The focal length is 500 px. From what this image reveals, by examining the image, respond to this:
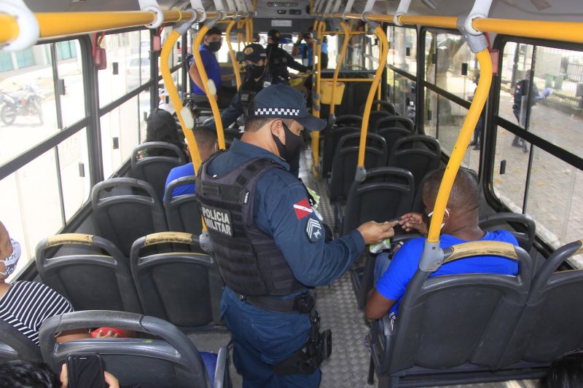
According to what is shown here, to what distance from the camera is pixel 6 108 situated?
3016 mm

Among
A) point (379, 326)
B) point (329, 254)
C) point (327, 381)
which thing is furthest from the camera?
point (327, 381)

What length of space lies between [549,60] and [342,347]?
255 centimetres

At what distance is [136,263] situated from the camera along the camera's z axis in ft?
8.05

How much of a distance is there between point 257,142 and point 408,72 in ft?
19.3

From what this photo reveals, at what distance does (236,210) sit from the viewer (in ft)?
6.46

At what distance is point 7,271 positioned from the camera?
2.05 meters

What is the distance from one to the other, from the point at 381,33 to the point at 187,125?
199 cm

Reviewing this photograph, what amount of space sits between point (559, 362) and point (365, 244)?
3.33 feet

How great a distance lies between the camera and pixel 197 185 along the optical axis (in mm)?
2172

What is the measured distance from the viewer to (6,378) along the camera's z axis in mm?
1216

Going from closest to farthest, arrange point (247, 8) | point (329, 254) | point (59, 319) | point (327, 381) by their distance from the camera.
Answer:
point (59, 319) → point (329, 254) → point (327, 381) → point (247, 8)

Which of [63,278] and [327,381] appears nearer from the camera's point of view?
[63,278]

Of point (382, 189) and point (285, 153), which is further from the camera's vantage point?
point (382, 189)

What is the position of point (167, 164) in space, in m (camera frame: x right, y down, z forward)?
(-1.09, -0.26, 4.40)

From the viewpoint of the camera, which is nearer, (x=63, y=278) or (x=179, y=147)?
(x=63, y=278)

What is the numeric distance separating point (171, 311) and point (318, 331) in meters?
0.92

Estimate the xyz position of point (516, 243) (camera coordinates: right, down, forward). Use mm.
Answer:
(1039, 229, 2307)

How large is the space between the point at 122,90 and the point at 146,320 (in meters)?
4.33

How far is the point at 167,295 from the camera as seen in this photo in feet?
8.87

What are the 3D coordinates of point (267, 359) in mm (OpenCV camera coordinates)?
(-110, 770, 2312)

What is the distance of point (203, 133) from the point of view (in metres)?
3.82

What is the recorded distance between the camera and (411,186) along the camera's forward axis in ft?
11.8
